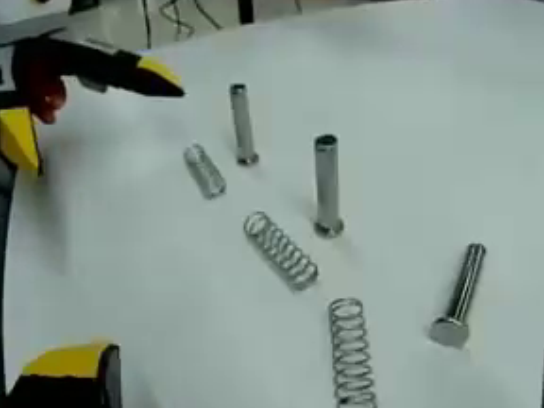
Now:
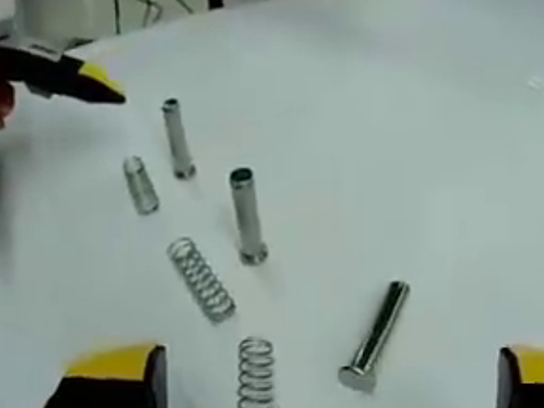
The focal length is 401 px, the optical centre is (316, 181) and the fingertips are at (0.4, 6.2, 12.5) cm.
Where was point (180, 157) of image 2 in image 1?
[244, 144]
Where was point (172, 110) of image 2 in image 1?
[239, 94]
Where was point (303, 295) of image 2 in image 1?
[383, 261]
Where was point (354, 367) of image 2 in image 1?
[449, 318]
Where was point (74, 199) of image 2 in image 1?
[132, 190]
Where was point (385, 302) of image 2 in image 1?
[464, 262]
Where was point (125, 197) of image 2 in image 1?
[189, 183]
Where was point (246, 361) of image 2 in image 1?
[337, 322]
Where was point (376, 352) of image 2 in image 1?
[465, 305]
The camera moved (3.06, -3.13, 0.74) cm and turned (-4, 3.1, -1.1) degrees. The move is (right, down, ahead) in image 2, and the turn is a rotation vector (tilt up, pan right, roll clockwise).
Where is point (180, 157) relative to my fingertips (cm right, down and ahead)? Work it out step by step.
Match in image 1: (244, 144)
Lens distortion: small
Corrected for the turn = (244, 144) rotated by (4, -3.1, 1.1) degrees = (222, 113)
Parallax in y = 113 − 157 = -44 px
Pixels from centre = 113 − 181 = -68 px
Depth = (focal length × move down − pixels from centre × move ahead) / parallax = (401 × (-3.13) − (-68) × 0.74) / (-44) = (-1255.13 − (-50.32)) / (-44) = -1204.81 / (-44) = 27.4 cm
Right of the camera ≈ -9.7 cm
Down from the camera ≈ -1.7 cm
Offset = (right, down, depth) − fingertips = (-9.7, -1.7, 27.4) − (0.4, 6.2, 12.5) = (-10.1, -7.9, 14.9) cm
If I closed now, would that point be between the fingertips? no
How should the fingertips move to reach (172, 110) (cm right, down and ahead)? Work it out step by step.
Match in image 1: (239, 94)
Lens distortion: small
Corrected for the turn = (239, 94) rotated by (4, -3.1, 1.1) degrees = (217, 61)
Parallax in y = 61 − 110 = -49 px
Pixels from centre = 61 − 181 = -120 px
Depth = (focal length × move down − pixels from centre × move ahead) / parallax = (401 × (-3.13) − (-120) × 0.74) / (-49) = (-1255.13 − (-88.8)) / (-49) = -1166.33 / (-49) = 23.8 cm
Right of the camera ≈ -9.1 cm
Down from the camera ≈ -4.5 cm
Offset = (right, down, depth) − fingertips = (-9.1, -4.5, 23.8) − (0.4, 6.2, 12.5) = (-9.5, -10.7, 11.3) cm
If I closed now, would that point be between the fingertips? no
